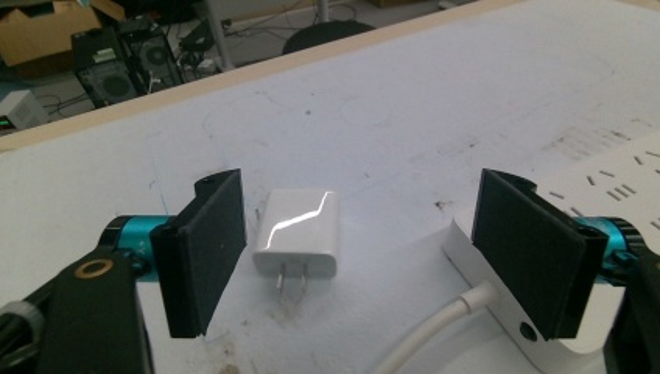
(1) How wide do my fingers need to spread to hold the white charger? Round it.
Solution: Somewhere near 4 cm.
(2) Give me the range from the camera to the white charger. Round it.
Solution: About 19 cm.
